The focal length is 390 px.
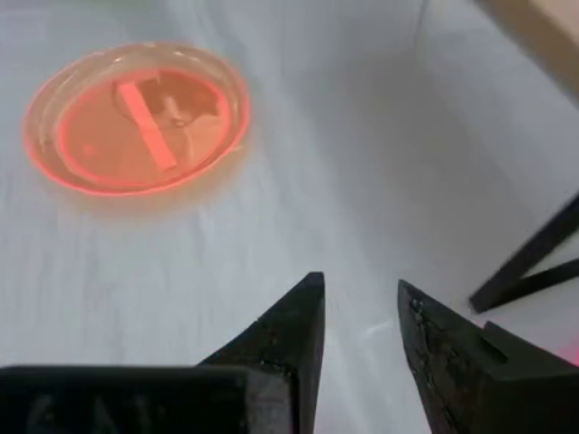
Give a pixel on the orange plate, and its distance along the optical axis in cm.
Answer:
(138, 117), 29.6 cm

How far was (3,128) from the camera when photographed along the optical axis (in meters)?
0.290

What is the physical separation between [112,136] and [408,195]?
0.698ft

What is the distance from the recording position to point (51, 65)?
0.324 metres

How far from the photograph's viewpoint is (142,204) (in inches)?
10.22

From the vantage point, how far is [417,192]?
26.6 cm

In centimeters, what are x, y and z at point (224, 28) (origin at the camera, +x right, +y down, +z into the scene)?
(-5.7, -16.8, 35.2)

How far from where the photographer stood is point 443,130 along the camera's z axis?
0.295 m

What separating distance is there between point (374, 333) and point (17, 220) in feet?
0.750

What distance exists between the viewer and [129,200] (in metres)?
0.261

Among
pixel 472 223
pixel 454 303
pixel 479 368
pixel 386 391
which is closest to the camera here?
pixel 479 368

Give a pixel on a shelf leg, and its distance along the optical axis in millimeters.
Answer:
(568, 221), 141 millimeters

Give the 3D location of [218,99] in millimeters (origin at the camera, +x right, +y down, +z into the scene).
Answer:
(-54, -91, 307)

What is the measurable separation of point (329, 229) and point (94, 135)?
0.593ft

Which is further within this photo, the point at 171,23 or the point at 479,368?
the point at 171,23

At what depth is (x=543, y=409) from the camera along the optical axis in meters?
0.043

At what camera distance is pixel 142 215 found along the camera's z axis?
255 millimetres

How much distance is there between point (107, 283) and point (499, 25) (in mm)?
405

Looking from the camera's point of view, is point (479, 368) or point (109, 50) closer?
point (479, 368)
